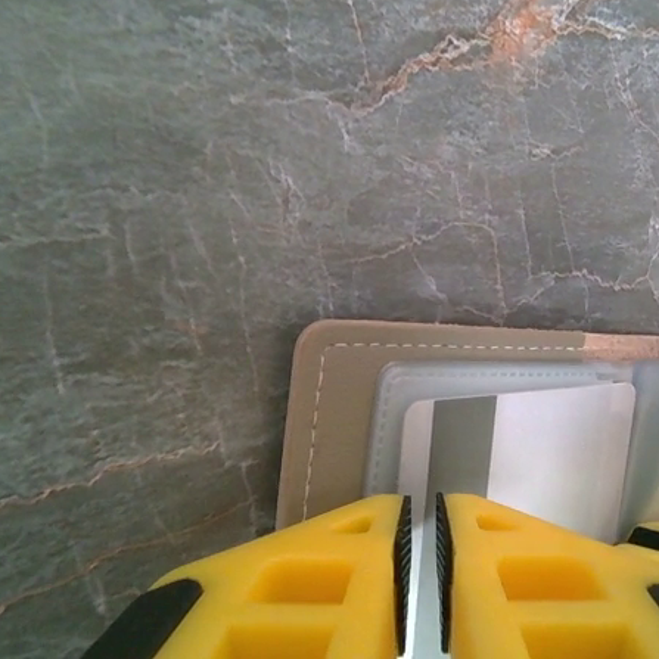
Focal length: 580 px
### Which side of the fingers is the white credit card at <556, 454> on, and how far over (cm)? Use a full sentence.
Lining my fingers up with the white credit card at <556, 454> takes a sideways move of 2.6 cm to the right.

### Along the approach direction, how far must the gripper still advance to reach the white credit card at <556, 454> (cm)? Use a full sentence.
The approach-axis offset between the TCP and the white credit card at <556, 454> is 1.9 cm.

